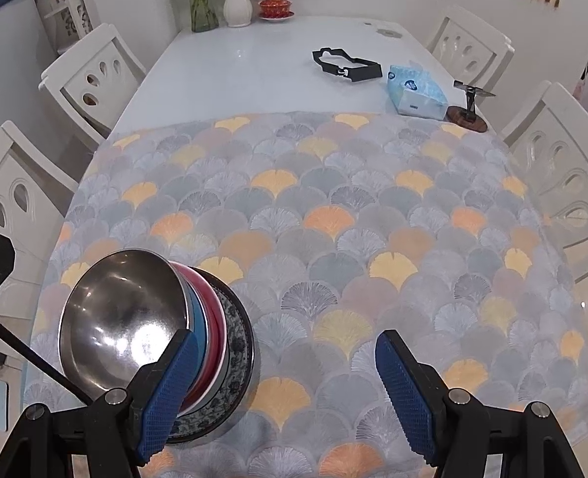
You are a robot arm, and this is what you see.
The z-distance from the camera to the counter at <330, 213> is 14 inches.
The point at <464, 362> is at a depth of 10 inches.
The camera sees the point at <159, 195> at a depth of 15 inches.
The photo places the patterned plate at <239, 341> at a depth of 10 inches.
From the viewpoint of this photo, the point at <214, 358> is 8 inches away.
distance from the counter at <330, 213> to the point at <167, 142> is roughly 11 inches
